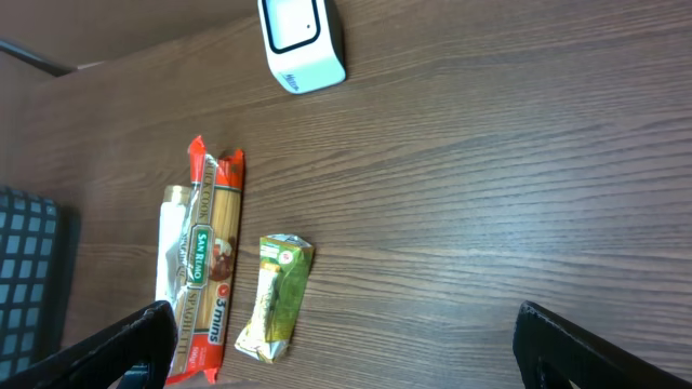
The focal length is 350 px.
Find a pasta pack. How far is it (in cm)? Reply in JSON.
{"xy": [200, 209], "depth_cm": 44.7}
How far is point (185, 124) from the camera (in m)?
0.577
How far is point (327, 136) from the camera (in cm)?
45.6
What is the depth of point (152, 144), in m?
0.603
